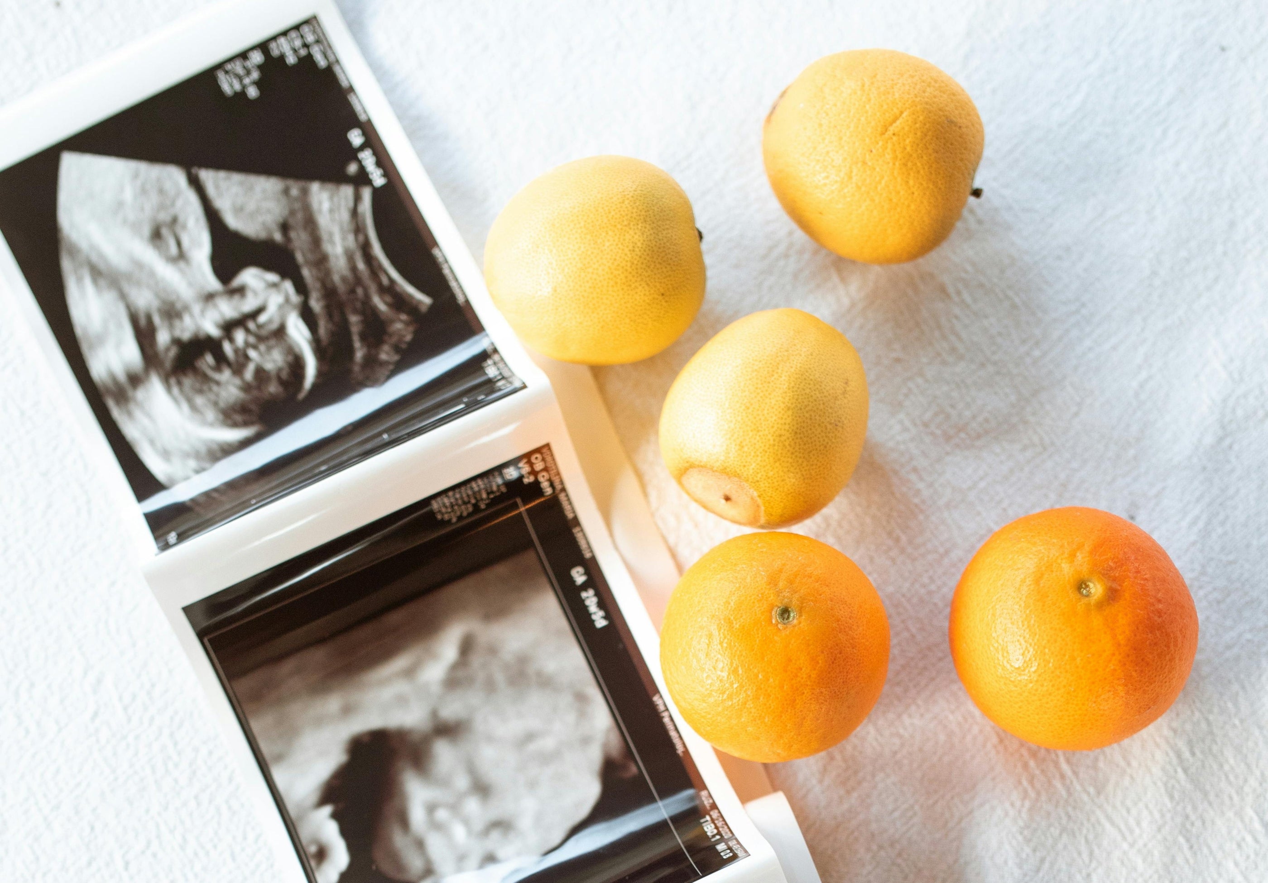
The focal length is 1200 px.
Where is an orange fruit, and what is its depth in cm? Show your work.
Pixel: (1072, 628)
Edge pixels: (955, 590), (1191, 666)
Apparent size = √((1191 − 955)² + (666 − 590)²) = 248 px
Physical size ≈ 5.8 cm
Depth = focal length × physical size ÷ apparent size = 1200 × 5.8 ÷ 248 = 28.1 cm
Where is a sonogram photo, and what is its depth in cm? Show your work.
Pixel: (222, 300)
Edge pixels: (62, 275), (415, 328)
Apparent size = √((415 − 62)² + (328 − 275)²) = 357 px
Physical size ≈ 10.0 cm
Depth = focal length × physical size ÷ apparent size = 1200 × 10.0 ÷ 357 = 33.6 cm
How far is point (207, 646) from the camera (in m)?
0.325
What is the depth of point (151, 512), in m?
0.326
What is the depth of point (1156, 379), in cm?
33.1
